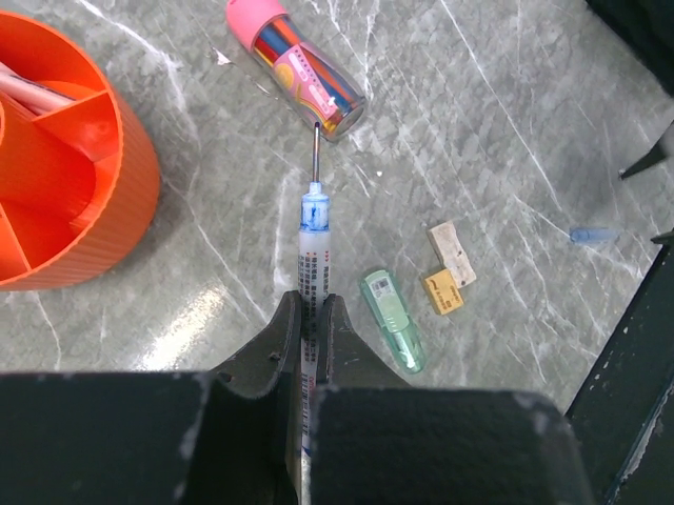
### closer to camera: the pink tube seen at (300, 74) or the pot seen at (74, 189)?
the pot

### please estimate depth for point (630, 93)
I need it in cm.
40.9 centimetres

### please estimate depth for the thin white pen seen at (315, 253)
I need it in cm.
13.6 centimetres

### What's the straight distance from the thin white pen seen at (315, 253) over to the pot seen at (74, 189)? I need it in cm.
20.3 centimetres

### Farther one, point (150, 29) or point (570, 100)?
point (570, 100)

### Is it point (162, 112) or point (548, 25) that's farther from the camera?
point (548, 25)

